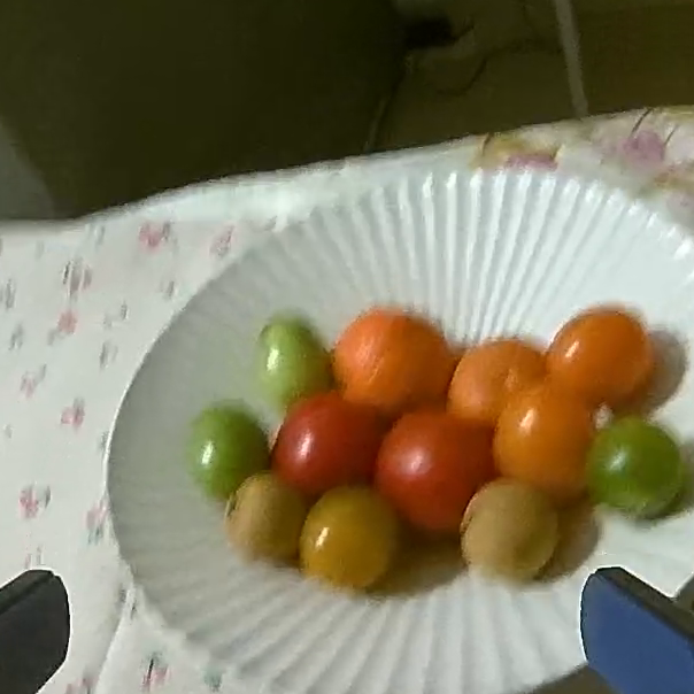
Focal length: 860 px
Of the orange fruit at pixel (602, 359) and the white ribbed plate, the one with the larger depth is the white ribbed plate.
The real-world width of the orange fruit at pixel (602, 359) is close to 3.0 cm.
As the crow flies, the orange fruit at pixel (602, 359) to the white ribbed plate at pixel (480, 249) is 9.0 cm.
